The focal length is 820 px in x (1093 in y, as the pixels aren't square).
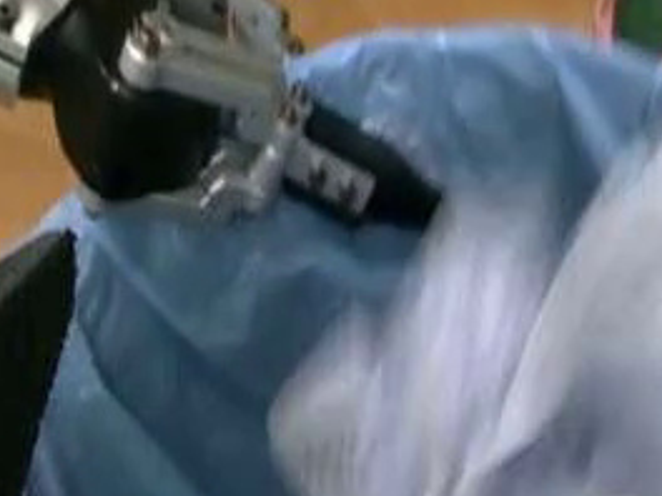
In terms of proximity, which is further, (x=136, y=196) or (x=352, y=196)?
(x=352, y=196)

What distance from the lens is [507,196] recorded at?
247 millimetres

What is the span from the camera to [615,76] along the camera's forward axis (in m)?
0.211

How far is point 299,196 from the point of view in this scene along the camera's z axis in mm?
235

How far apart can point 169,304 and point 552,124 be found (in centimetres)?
11.5

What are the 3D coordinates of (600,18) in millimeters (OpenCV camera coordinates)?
(333, -213, 1002)

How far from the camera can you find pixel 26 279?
9.7 cm

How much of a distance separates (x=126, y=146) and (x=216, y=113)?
0.080 ft

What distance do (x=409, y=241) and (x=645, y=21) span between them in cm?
79.4

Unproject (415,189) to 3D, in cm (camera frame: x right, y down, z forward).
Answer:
(2.5, -1.3, 24.7)

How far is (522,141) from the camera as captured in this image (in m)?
0.233

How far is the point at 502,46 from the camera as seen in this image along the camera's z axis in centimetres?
22.0

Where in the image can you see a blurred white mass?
(542, 464)

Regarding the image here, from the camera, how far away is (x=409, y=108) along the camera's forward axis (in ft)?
0.778

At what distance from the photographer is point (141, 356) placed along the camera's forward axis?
0.785 feet

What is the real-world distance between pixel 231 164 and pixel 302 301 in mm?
50
